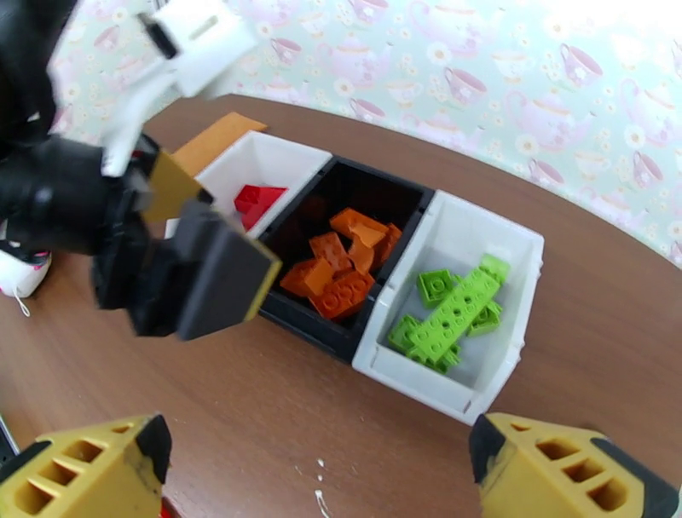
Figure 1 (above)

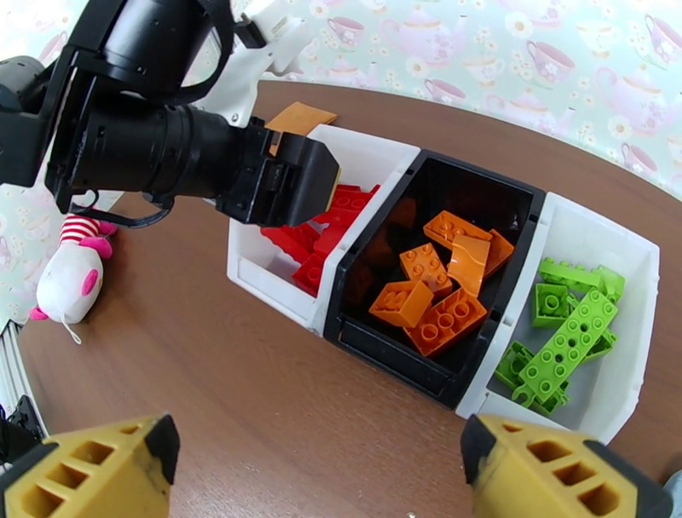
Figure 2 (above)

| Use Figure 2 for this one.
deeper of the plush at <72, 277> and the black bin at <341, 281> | The plush |
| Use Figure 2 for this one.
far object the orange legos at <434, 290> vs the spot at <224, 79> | The orange legos at <434, 290> |
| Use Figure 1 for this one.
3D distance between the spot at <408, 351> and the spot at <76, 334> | 385 millimeters |
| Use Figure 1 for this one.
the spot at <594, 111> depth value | 347 millimeters |
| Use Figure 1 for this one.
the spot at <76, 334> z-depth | 350 millimeters |
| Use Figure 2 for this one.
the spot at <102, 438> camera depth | 68 millimeters |
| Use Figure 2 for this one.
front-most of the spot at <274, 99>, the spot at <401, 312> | The spot at <401, 312> |
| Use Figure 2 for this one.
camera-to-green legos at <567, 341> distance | 214 millimeters |
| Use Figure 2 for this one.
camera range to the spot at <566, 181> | 337 millimeters |
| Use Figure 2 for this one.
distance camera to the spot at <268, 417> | 287 millimeters |
